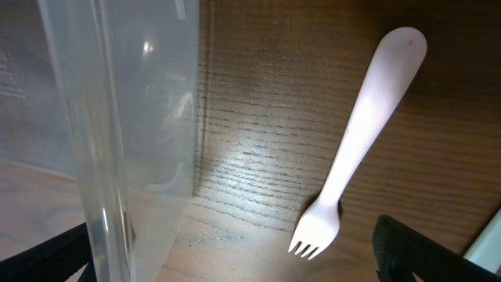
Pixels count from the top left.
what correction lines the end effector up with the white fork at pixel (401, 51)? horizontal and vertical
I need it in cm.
7.1 right, then 6.0 up
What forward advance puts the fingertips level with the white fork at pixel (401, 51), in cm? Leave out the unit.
5.2
